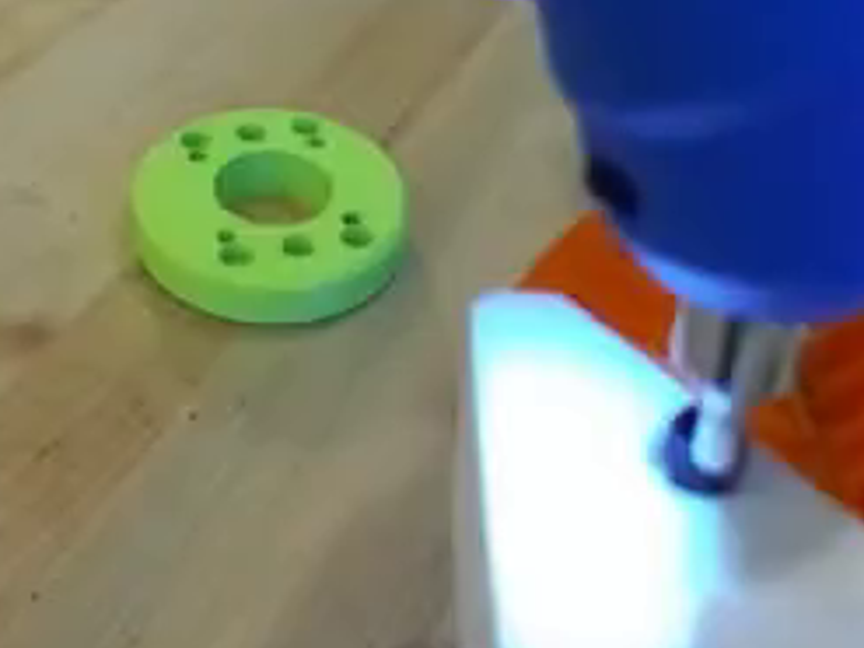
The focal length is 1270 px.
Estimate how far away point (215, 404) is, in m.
0.362
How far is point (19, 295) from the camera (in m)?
0.386
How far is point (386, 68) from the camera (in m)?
0.505
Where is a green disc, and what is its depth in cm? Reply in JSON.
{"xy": [264, 194], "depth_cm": 42.7}
